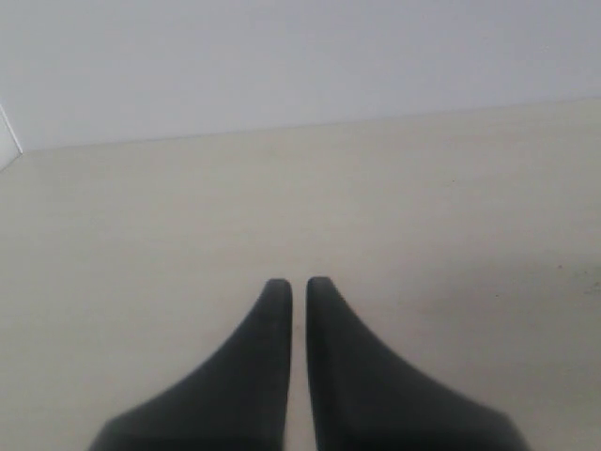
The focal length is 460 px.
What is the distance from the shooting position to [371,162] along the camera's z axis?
0.572 metres

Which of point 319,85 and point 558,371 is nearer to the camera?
point 558,371

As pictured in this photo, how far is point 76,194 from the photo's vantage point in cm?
57.9

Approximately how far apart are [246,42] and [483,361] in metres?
0.485

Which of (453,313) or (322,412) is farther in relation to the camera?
(453,313)

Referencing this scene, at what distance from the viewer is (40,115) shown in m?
0.683

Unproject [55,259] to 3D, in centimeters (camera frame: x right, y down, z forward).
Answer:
(-24.2, 5.5, 46.5)

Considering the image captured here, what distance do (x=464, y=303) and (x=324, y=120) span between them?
0.393 m

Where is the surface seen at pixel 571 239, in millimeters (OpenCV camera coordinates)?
(240, 30, 412)

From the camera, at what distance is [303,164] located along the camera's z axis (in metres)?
0.586

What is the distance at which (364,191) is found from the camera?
515mm

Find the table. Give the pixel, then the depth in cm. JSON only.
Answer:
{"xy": [451, 208], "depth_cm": 47.0}

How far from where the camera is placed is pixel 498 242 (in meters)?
0.417

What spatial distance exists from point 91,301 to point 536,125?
0.567m

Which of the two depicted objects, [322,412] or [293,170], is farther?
[293,170]

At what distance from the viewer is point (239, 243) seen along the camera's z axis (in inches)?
17.95

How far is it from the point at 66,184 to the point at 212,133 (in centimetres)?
21.1

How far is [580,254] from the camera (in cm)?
39.4
